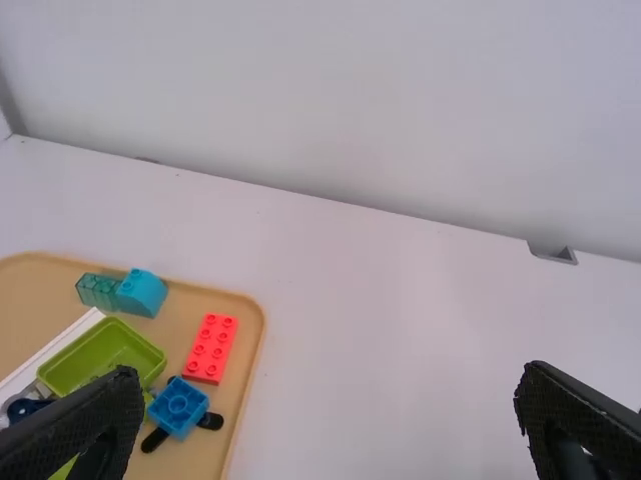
With 12 o'clock as straight ahead, which is closer to the direction of the red brick at (212, 348) for a viewer at the camera looking where it looks: 3 o'clock or 9 o'clock?
1. 3 o'clock
2. 9 o'clock
Answer: 2. 9 o'clock
Is the blue brick at (178, 405) closer to the image's right edge than to its left edge?
1. no
2. yes
Answer: 1. no
